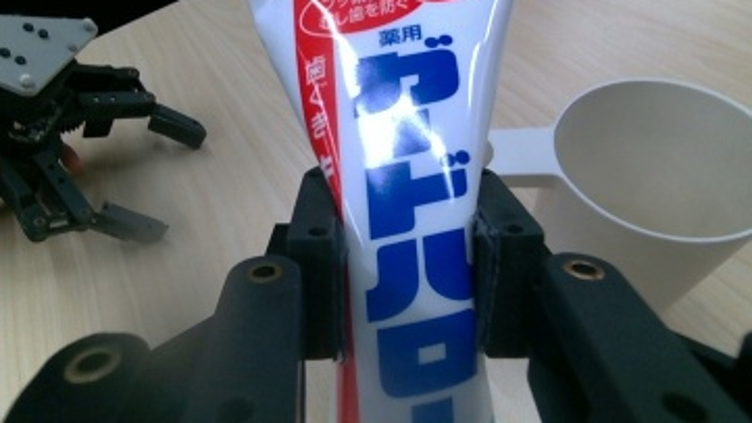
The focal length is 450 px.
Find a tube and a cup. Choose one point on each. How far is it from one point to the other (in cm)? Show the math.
Tube: pixel (405, 173), depth ≈ 8.5 cm
Cup: pixel (669, 182), depth ≈ 20.0 cm
Gap in the image plane ≈ 13.0 cm
Depth gap = 20.0 − 8.5 = 11.5 cm
Distance = √(gap in the image plane² + depth gap²) = √(13.0² + 11.5²) = 17.4 cm
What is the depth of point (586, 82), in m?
0.319
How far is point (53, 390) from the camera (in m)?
0.052
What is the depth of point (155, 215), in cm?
31.7
